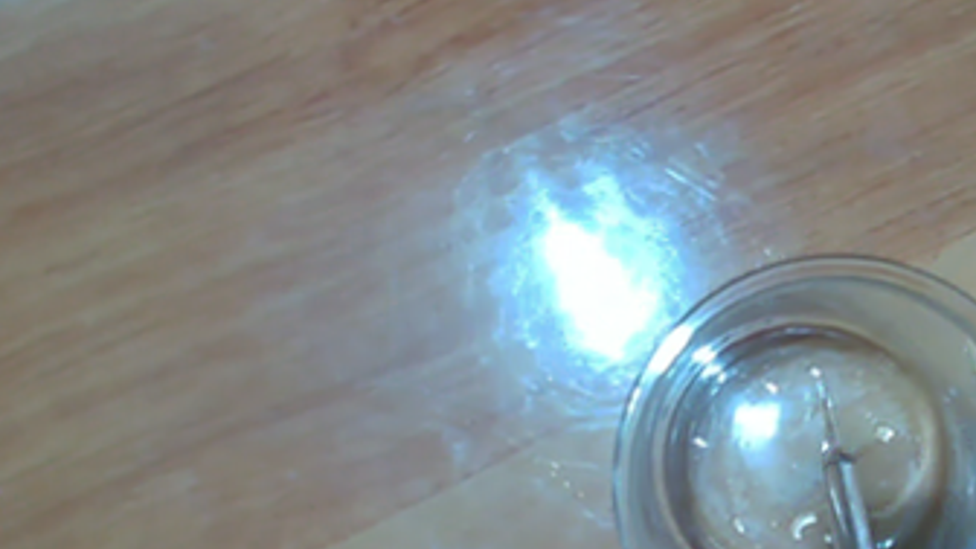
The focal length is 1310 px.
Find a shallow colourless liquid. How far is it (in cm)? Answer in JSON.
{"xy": [753, 434], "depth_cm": 32.9}
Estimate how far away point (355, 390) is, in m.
0.335
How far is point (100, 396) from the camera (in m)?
0.336
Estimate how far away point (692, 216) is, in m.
0.333
